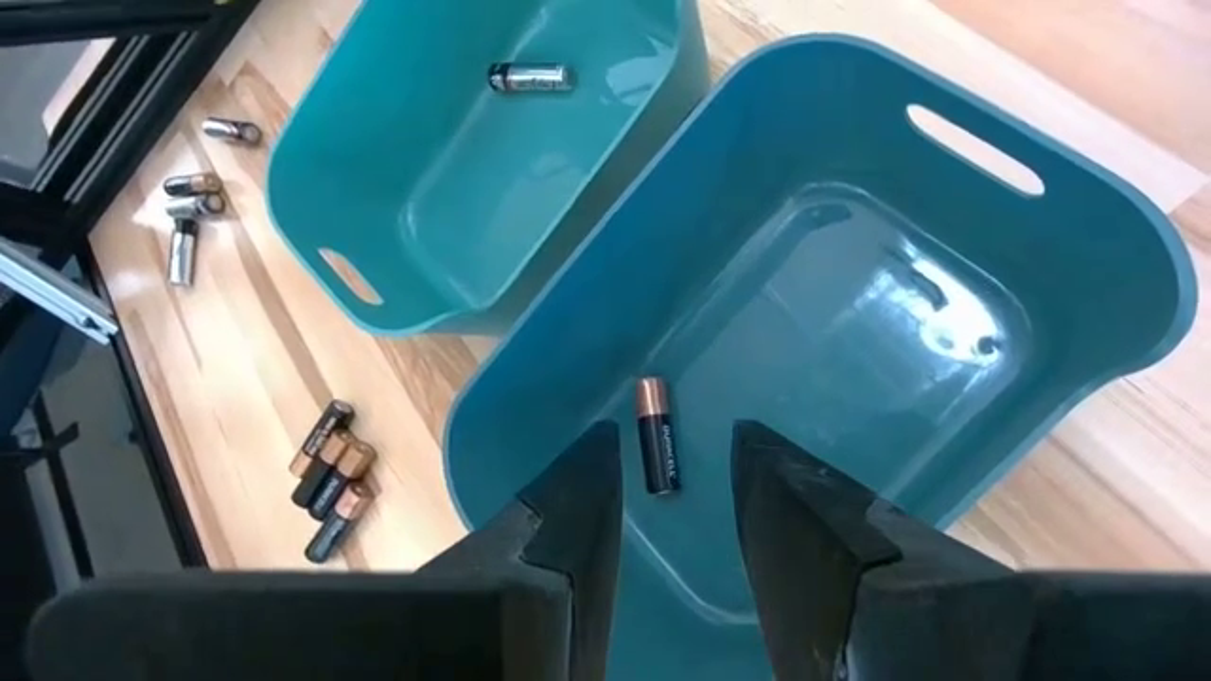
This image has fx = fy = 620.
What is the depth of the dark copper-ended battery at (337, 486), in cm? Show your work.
Actual size ≈ 4.8 cm
Edges: (316, 517), (367, 444)
Size in the image = √((367 − 316)² + (517 − 444)²) = 89 px
Distance from the camera = focal length × actual size / size in the image = 620 × 4.8 / 89 = 33.4 cm
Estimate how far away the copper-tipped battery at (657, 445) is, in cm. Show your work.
Actual size ≈ 4.9 cm
Edges: (647, 377), (664, 493)
Size in the image = √((664 − 647)² + (493 − 377)²) = 117 px
Distance from the camera = focal length × actual size / size in the image = 620 × 4.9 / 117 = 26.0 cm
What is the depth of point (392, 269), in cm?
33.5
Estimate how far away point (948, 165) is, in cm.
19.9
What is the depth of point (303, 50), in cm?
44.4
